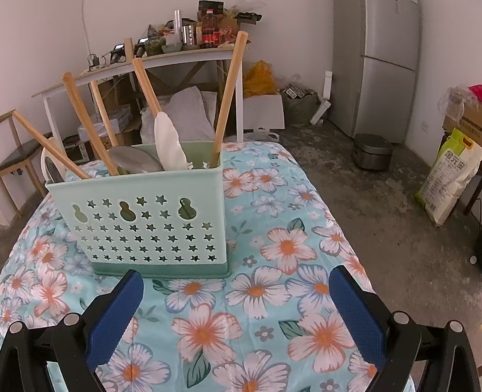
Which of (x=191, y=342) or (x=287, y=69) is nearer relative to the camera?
(x=191, y=342)

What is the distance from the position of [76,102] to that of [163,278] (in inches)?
8.19

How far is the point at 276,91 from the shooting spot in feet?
6.106

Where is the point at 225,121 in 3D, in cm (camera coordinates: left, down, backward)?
(1.3, -6.0, -18.1)

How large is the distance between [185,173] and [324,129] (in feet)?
6.792

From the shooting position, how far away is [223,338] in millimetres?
193

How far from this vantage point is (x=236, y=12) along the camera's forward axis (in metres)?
1.527

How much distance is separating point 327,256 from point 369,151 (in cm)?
133.7

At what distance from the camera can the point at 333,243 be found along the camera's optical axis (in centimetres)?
28.7

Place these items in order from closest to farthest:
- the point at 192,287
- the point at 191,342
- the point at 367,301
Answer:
the point at 367,301
the point at 191,342
the point at 192,287

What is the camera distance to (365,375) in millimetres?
148

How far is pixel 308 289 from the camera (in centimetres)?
23.1

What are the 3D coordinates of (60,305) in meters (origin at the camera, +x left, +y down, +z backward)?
(0.220, 0.131, -0.193)

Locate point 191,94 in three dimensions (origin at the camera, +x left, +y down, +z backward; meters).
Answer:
(0.331, -0.701, -1.448)

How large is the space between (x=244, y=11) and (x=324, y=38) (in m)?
0.805

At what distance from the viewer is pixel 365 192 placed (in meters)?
1.234

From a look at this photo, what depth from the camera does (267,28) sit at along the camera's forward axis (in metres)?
1.720

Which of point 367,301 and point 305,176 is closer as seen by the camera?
point 367,301

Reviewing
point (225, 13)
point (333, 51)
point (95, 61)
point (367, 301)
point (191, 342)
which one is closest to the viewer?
point (367, 301)

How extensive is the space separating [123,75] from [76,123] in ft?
2.275

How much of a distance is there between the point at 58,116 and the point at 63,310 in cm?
214.4

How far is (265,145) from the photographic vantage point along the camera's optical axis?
0.499 meters

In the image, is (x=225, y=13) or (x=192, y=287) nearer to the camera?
(x=192, y=287)
